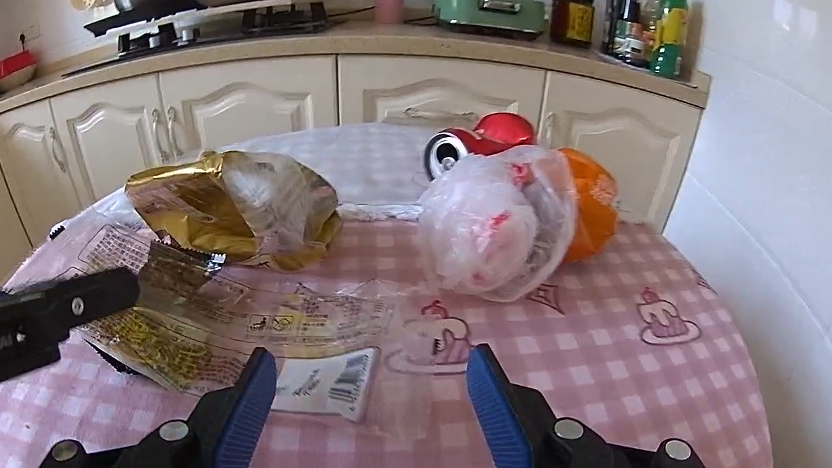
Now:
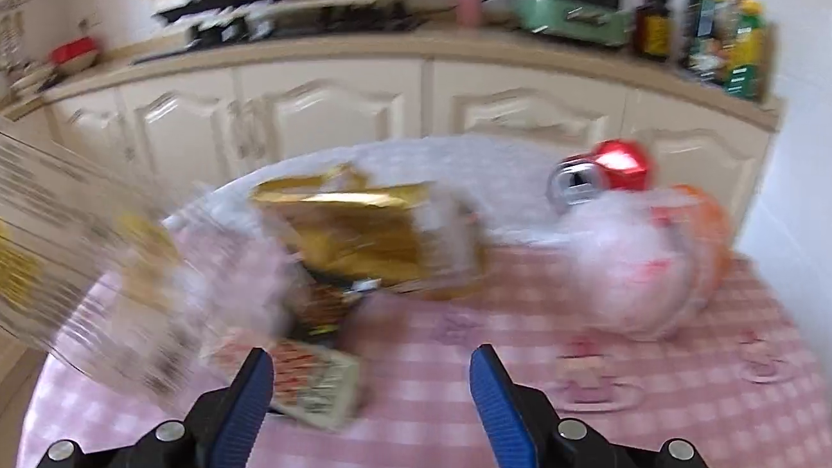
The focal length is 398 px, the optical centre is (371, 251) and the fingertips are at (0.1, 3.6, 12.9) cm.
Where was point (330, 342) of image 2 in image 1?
[183, 314]
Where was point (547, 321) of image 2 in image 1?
[401, 287]
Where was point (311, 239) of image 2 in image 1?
[174, 223]
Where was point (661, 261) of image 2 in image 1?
[506, 214]
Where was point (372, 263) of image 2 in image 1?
[225, 240]
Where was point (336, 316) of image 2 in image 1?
[190, 291]
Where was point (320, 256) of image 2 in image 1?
[182, 238]
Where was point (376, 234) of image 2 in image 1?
[211, 208]
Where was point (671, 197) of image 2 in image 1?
[529, 154]
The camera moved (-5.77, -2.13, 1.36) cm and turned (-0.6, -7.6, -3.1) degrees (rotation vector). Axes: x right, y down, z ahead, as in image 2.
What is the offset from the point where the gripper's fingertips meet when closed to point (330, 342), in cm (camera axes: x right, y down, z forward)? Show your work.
Match in image 1: (183, 314)
Lens distortion: too large to triangulate
Depth by eye ≈ 20.3 cm
Right of the camera = (x - centre x) · depth / focal length = (330 - 371) · 20.3 / 398 = -2.1 cm
Down from the camera = (y - centre y) · depth / focal length = (342 - 251) · 20.3 / 398 = 4.6 cm
Offset = (right, down, depth) - fingertips = (-2.1, 4.6, 20.3) - (0.1, 3.6, 12.9) = (-2.2, 1.0, 7.4) cm
Between the fingers? no
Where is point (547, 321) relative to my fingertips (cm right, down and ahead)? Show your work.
Match in image 1: (401, 287)
Lens distortion: too large to triangulate
Depth by eye ≈ 21.7 cm
Right of the camera ≈ 10.4 cm
Down from the camera ≈ 4.2 cm
Offset = (right, down, depth) - fingertips = (10.4, 4.2, 21.7) - (0.1, 3.6, 12.9) = (10.3, 0.6, 8.8) cm
Between the fingers? no
